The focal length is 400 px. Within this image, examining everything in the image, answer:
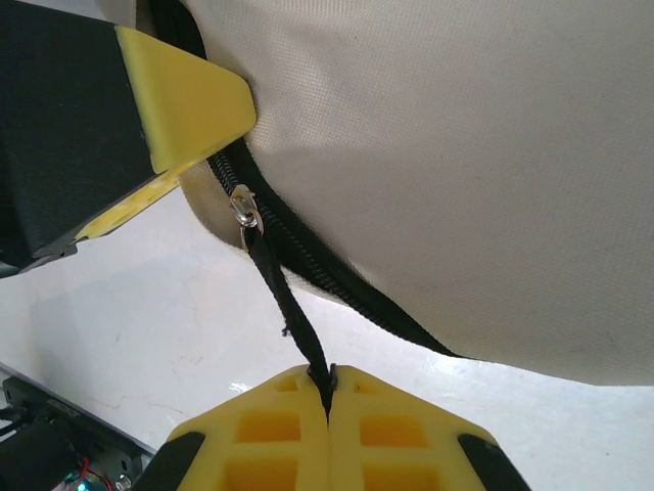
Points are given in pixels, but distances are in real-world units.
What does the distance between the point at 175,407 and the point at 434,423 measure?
0.921 ft

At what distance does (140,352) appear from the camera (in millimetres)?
298

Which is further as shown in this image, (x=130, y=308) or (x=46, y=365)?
(x=46, y=365)

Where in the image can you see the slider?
[242, 208]

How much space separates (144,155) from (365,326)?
138mm

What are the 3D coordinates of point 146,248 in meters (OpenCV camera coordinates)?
(-0.116, 0.003, 0.262)

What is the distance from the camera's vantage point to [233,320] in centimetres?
24.3

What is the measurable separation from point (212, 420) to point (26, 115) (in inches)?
3.12

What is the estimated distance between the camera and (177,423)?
0.302 m

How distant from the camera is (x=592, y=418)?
0.533 feet

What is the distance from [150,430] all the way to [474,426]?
32.8 centimetres

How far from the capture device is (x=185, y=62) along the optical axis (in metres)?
0.105

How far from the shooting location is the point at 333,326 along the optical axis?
21.0cm

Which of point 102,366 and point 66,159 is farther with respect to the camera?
point 102,366

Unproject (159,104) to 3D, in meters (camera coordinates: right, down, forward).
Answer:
(-0.040, -0.034, 0.096)

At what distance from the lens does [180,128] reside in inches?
3.95

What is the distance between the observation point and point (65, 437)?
366 mm

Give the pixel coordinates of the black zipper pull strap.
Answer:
(291, 308)

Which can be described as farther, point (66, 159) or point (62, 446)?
point (62, 446)
